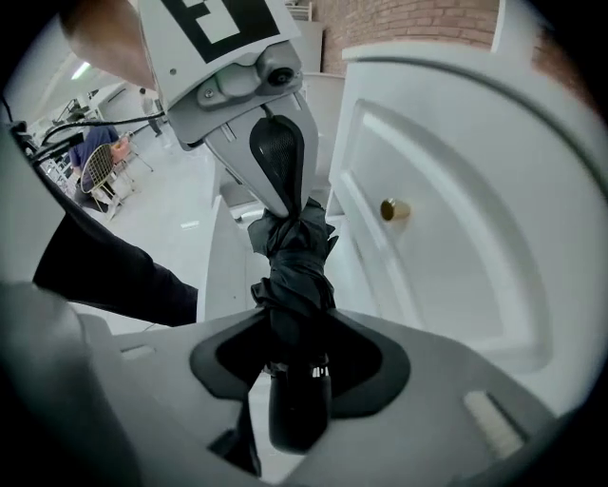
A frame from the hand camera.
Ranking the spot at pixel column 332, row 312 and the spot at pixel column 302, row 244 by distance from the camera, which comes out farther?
The spot at pixel column 302, row 244
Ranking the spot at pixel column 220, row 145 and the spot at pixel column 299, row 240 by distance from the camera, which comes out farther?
The spot at pixel column 299, row 240
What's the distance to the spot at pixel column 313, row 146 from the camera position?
12.4 cm
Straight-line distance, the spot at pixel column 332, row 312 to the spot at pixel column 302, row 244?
5.9 cm
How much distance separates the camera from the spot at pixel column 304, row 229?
12.9 cm
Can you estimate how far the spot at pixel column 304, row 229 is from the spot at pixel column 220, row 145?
9.5 cm
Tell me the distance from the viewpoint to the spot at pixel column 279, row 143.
11.4 cm
